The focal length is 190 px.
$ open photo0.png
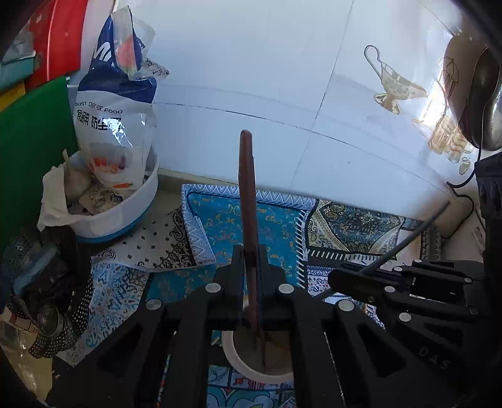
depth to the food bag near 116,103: 145 mm
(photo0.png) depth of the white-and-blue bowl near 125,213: 202 mm
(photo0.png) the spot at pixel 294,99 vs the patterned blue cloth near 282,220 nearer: the spot at pixel 294,99
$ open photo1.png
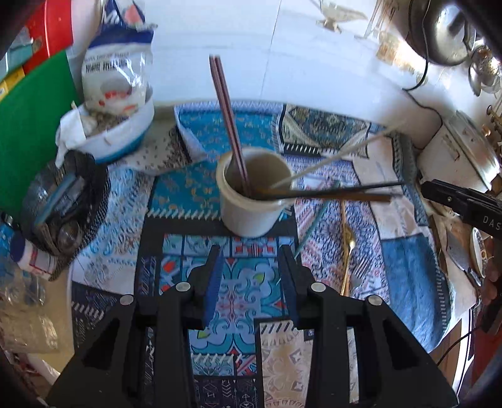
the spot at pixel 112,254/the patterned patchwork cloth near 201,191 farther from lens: the patterned patchwork cloth near 201,191
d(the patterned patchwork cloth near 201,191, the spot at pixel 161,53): 290 mm
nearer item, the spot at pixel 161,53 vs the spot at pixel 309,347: the spot at pixel 309,347
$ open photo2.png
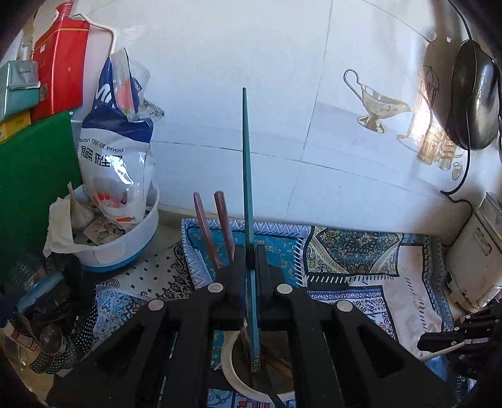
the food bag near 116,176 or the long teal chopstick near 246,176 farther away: the food bag
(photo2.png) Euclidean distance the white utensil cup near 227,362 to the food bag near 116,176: 233 mm
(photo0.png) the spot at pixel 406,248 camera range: 353 mm
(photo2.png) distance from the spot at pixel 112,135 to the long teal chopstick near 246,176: 170 mm
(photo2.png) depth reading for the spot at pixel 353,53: 184 mm
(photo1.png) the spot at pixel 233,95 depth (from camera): 364 mm
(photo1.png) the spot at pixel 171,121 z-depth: 379 mm
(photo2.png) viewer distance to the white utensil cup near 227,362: 121 mm
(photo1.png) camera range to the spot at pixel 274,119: 401 mm
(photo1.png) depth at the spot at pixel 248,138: 387 mm
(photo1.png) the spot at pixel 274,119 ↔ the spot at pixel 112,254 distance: 409 mm
